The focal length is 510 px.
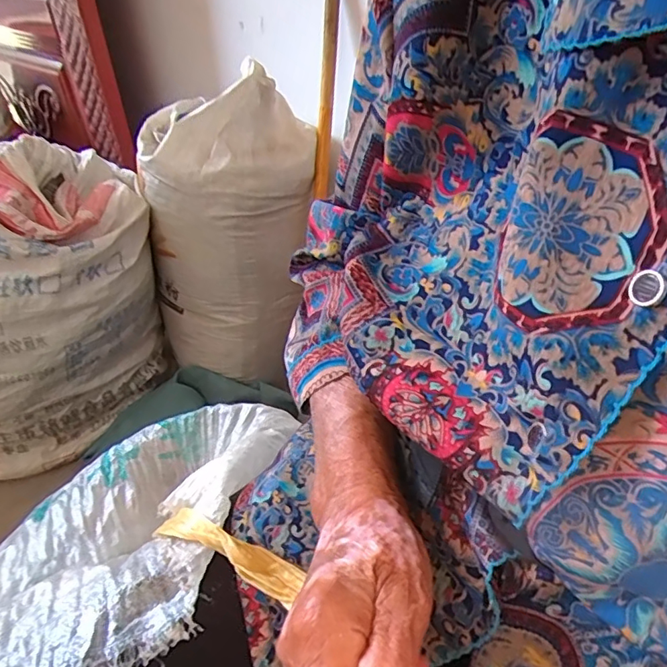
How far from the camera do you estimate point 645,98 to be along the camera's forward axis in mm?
176

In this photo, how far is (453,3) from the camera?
227 millimetres

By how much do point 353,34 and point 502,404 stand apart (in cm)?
68.7

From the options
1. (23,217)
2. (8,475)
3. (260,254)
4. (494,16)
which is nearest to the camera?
(494,16)

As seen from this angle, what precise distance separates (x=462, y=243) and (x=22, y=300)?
0.649 m

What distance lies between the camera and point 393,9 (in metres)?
0.251

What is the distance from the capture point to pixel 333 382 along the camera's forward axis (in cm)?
31.0

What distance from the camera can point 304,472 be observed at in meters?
0.367

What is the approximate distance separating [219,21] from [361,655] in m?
0.987

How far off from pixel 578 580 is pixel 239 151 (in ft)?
2.204

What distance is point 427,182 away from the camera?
288 millimetres

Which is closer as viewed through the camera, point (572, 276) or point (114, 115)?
point (572, 276)

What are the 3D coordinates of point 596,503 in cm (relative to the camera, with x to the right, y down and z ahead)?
(9.3, 6.0, 17.9)

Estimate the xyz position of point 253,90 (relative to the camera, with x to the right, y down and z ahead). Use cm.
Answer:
(-10.5, -31.9, 66.5)

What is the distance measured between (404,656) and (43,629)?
0.253 meters

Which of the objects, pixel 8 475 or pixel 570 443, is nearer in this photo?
pixel 570 443

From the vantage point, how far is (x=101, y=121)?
1.000 metres

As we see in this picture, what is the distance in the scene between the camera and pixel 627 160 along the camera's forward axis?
0.184 meters

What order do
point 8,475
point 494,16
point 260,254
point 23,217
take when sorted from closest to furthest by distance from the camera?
point 494,16
point 23,217
point 260,254
point 8,475

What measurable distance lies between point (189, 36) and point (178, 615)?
3.655 feet

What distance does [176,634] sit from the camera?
299 mm

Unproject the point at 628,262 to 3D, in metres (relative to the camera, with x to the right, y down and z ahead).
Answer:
(0.107, -0.026, 0.184)

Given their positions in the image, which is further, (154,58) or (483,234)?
(154,58)
